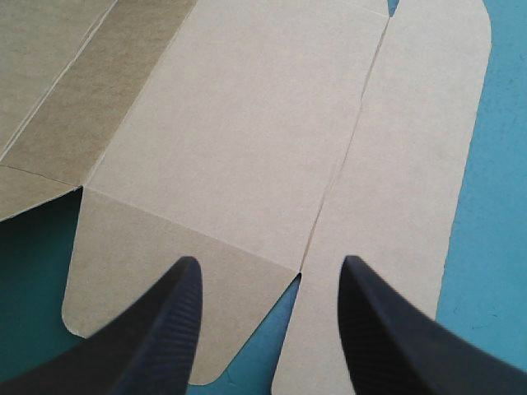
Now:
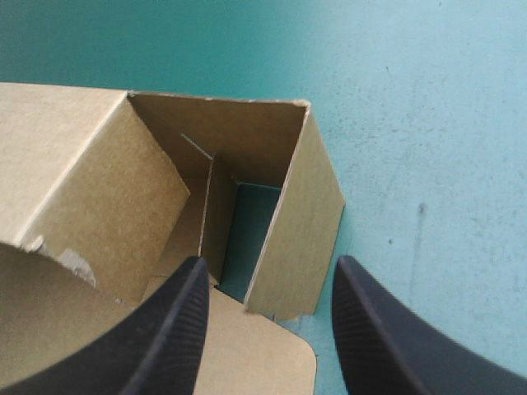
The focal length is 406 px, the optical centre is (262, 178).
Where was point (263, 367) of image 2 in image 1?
[277, 150]
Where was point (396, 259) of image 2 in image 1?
[411, 95]
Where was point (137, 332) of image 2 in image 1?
on the gripper
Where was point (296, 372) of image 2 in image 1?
[307, 158]
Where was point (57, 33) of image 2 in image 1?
out of view
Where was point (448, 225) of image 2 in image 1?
[459, 79]
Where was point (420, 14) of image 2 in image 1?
out of view
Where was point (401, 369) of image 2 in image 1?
on the gripper
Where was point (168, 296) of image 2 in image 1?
on the gripper
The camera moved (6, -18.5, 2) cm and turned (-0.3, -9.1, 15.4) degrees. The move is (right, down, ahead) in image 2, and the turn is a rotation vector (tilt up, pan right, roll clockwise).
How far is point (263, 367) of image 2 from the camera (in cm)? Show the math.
Match in image 1: (277, 150)
Lens distortion: small
Without the rotation = (277, 150) rotated by (0.3, 9.1, -15.4) degrees = (333, 136)
Parallax in y = 136 - 367 = -231 px
Pixels from centre = 136 - 178 = -42 px
Depth = (focal length · move down - pixels from centre · move ahead) / parallax = (406 · (-18.5) - (-42) · 2) / (-231) = (-7511 - (-84)) / (-231) = -7427 / (-231) = 32.2 cm
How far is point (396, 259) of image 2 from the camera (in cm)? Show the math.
Match in image 1: (411, 95)
Lens distortion: small
Without the rotation = (411, 95) rotated by (0.3, 9.1, -15.4) degrees = (458, 39)
Parallax in y = 39 - 259 = -220 px
Pixels from centre = 39 - 178 = -139 px
Depth = (focal length · move down - pixels from centre · move ahead) / parallax = (406 · (-18.5) - (-139) · 2) / (-220) = (-7511 - (-278)) / (-220) = -7233 / (-220) = 32.9 cm
